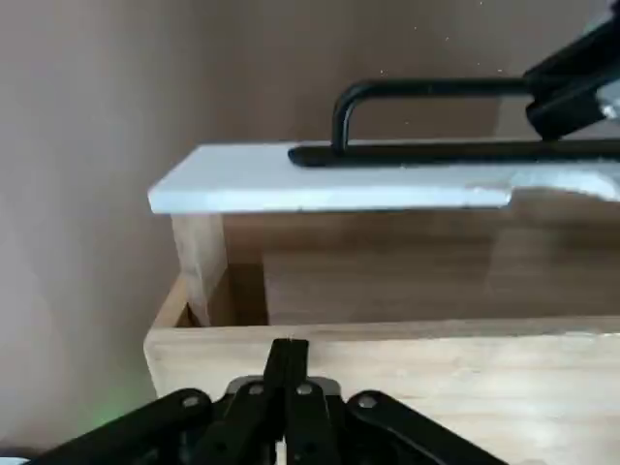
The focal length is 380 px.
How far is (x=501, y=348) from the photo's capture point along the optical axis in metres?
0.159

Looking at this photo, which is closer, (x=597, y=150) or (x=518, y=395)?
(x=597, y=150)

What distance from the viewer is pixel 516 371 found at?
16.4 centimetres

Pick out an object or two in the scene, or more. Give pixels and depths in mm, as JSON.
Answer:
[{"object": "black bar handle", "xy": [426, 89], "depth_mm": 141}]

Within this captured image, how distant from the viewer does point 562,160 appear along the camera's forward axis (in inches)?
5.50

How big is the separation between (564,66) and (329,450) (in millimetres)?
156

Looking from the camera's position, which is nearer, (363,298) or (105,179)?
(363,298)

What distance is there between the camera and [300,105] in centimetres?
31.2

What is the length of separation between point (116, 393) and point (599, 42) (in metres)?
0.545

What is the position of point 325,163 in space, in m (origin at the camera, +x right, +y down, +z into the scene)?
(0.005, -0.029, 0.146)

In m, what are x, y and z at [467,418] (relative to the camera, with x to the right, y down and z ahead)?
(0.074, 0.087, 0.178)

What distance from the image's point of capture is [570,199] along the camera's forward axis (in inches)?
8.13

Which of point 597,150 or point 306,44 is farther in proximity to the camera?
point 306,44

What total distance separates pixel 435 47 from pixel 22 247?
1.386 ft

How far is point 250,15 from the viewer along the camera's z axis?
282 mm

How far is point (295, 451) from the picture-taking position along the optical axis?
0.076 m

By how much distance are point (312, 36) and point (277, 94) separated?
0.051m

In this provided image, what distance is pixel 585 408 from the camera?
17.5 centimetres
